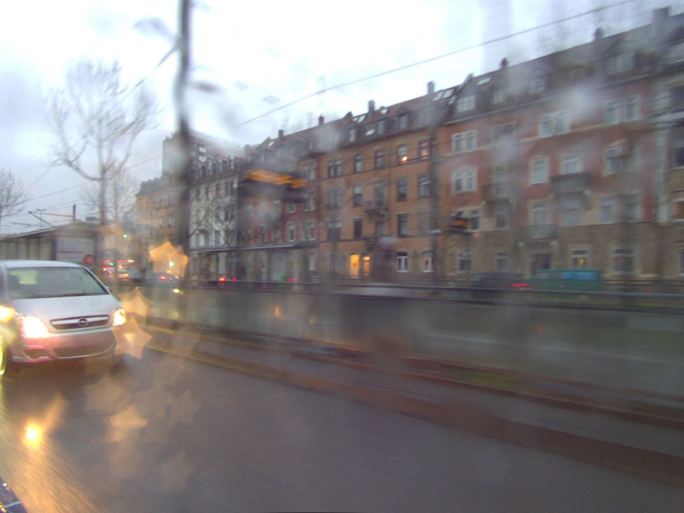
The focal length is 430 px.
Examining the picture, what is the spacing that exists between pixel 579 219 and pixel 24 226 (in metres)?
49.4

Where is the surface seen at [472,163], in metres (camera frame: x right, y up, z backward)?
(11.40, 7.96, -38.36)

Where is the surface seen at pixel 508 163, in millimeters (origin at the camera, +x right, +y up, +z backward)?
(13785, 7534, -36382)

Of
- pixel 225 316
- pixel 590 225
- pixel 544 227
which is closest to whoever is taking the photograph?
pixel 225 316

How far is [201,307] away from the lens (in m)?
7.82

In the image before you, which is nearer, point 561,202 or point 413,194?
point 561,202

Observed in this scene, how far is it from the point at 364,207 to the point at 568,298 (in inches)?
1223

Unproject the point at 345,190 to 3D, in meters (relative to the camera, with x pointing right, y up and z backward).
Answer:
(0.15, 2.98, -19.86)

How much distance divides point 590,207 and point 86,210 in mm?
41455

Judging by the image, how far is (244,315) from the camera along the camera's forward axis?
759 cm

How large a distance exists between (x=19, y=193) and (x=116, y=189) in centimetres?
1674

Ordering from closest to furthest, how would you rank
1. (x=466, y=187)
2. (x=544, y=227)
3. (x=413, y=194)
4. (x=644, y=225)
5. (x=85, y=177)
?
(x=85, y=177) < (x=644, y=225) < (x=544, y=227) < (x=466, y=187) < (x=413, y=194)

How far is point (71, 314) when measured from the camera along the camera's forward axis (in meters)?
6.38

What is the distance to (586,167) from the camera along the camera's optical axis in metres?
33.0

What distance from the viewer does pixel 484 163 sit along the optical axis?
37.7 metres

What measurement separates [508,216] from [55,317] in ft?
132

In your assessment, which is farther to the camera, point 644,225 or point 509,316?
point 644,225

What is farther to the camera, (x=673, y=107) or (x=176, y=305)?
(x=176, y=305)

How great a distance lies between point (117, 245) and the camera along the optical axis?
3613 centimetres

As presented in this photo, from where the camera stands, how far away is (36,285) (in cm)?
761

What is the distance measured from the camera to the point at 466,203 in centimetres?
3852

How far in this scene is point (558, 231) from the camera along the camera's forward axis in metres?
34.0

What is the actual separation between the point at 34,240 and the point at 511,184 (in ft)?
109
